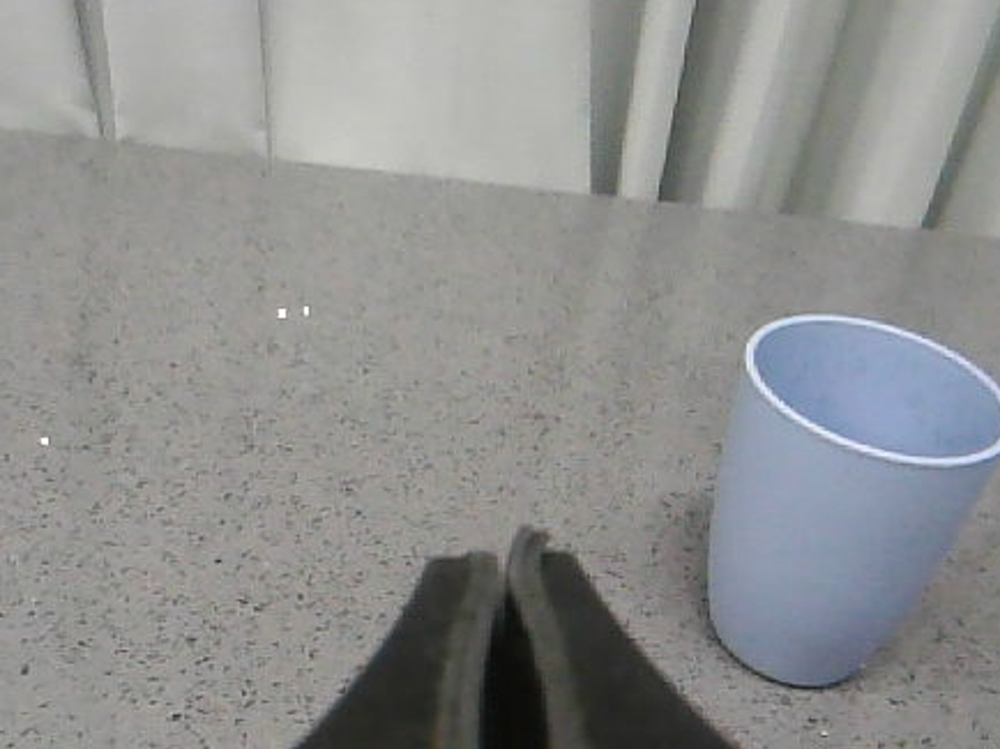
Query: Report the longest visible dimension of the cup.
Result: Roughly 4.7 inches.
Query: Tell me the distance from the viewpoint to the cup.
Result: The camera is 13.1 inches from the cup.
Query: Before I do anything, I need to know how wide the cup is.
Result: I'd say 2.8 inches.
